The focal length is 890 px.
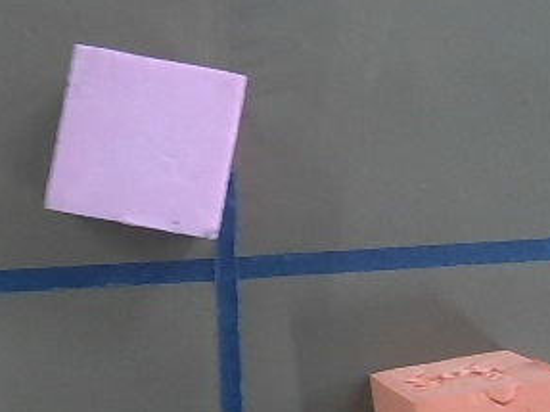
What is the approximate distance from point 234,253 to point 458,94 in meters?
0.125

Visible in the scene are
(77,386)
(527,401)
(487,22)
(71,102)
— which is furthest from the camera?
(487,22)

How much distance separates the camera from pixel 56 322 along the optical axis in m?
0.382

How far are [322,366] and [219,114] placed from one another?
133 mm

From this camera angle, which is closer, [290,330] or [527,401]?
[527,401]

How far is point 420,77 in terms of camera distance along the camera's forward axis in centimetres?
41.1

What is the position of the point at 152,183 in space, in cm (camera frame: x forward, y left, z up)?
(33.2, 4.6, 0.9)

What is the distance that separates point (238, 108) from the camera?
0.338 metres

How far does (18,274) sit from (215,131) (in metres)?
0.115

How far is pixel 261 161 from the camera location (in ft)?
1.308

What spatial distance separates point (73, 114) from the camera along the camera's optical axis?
328 mm

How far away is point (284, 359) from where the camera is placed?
399 millimetres

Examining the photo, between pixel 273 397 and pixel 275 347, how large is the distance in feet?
0.073

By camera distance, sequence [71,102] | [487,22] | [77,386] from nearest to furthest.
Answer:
[71,102]
[77,386]
[487,22]

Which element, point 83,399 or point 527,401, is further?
point 83,399

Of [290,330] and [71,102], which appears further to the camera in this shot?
[290,330]

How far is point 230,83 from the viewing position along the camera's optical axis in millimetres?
337

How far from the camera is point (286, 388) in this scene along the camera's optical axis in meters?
0.399

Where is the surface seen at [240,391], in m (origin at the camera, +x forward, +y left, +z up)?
(0.396, 0.015, -0.083)

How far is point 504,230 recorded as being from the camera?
416 millimetres

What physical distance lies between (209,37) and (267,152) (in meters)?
0.057

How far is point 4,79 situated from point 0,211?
5.8 cm

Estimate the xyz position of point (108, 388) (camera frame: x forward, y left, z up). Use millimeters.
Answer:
(385, 73, -80)
